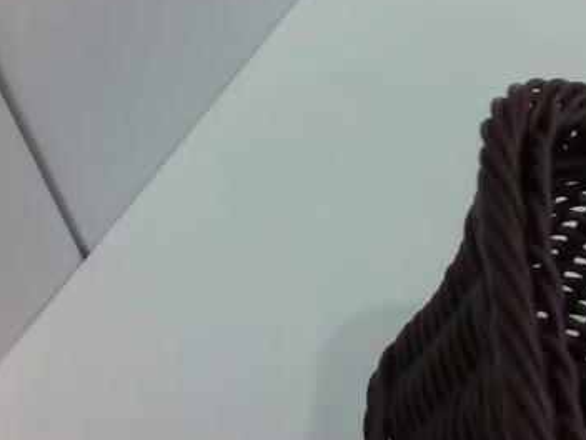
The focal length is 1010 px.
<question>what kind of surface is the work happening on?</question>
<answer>It's a plain, smooth white surface.</answer>
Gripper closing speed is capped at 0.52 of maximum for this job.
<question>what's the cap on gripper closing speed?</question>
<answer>0.52 of maximum</answer>
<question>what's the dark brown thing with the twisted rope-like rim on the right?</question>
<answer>Looks like a woven basket</answer>
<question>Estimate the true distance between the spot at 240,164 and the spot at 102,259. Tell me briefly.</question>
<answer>Around 3.5 in, point to point.</answer>
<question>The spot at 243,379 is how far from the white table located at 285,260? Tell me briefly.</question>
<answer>roughly 2.6 in</answer>
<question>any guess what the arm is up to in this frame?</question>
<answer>Unclear, maybe approaching a woven item</answer>
